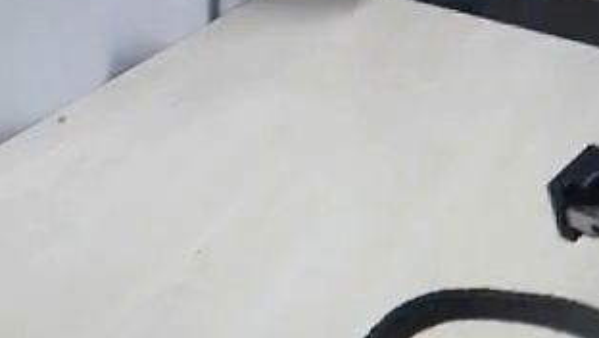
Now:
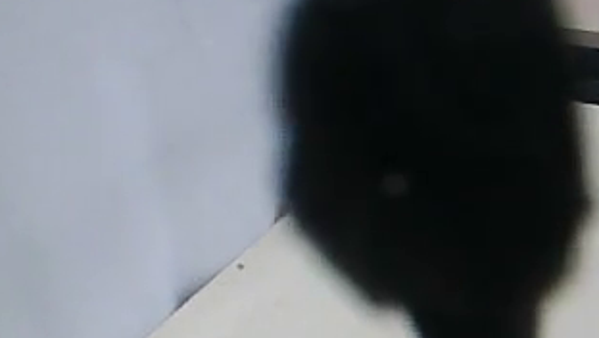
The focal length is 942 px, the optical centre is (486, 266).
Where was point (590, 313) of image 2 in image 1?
[444, 203]
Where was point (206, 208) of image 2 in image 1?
[24, 46]
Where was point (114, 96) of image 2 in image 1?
out of view
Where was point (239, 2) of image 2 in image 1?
out of view
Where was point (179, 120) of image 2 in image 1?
out of view
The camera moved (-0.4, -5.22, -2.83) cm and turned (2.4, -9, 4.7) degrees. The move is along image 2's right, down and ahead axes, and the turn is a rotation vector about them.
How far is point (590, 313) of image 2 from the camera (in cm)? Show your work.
Match in image 1: (444, 203)
Lens distortion: small
With the camera's turn undone = (444, 203) rotated by (-2.4, 9, -4.7) degrees = (589, 240)
Shift in y = 240 - 313 = -73 px
Pixels from centre = 240 - 266 = -26 px
Depth = (focal length × move down - pixels from centre × move ahead) / shift = (942 × (-5.22) - (-26) × (-2.83)) / (-73) = (-4917.24 - 73.58) / (-73) = -4990.82 / (-73) = 68.4 cm
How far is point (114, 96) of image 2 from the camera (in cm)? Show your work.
Match in image 1: out of view, so can't triangulate
Depth by eye ≈ 57.5 cm
